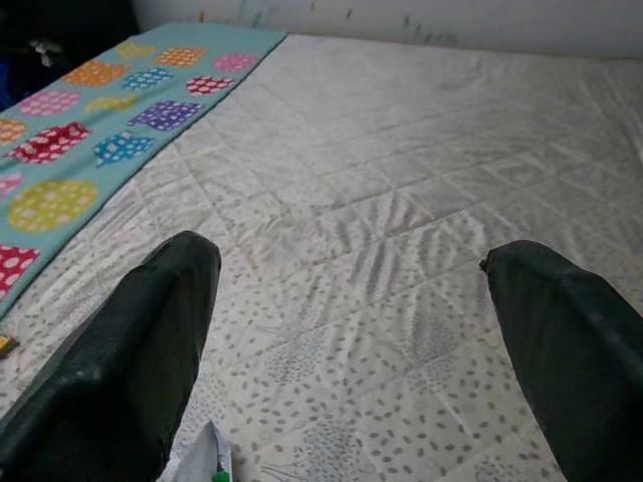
> What is the distance between the camera and point (332, 75), in inches?
approximately 42.0 inches
> What is the distance between the camera and point (301, 270), in inches?
approximately 22.1 inches
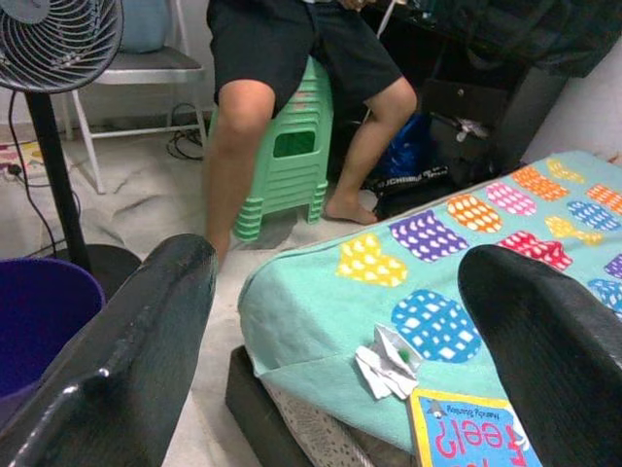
> What is the distance between the camera and point (502, 32), in inches?
approximately 44.8 inches
> What is the distance between the camera and point (244, 208), in inches?
approximately 45.4 inches
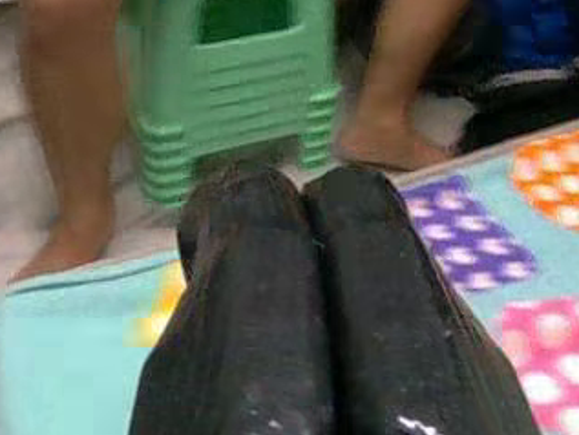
> What is the distance between the camera and point (52, 244), in inches?
approximately 39.7 inches
> What is the distance between the camera and point (311, 353), in inches?
approximately 2.4 inches
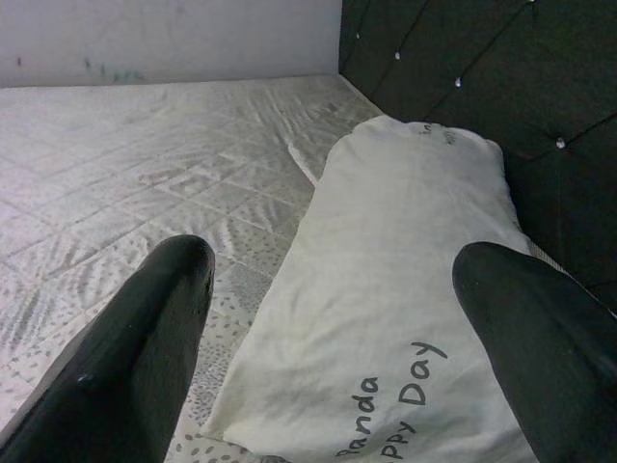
> What is the distance between the camera and point (182, 141), in inches?
approximately 37.3 inches
> What is the distance between the camera and point (562, 290), in inches?
approximately 2.8 inches
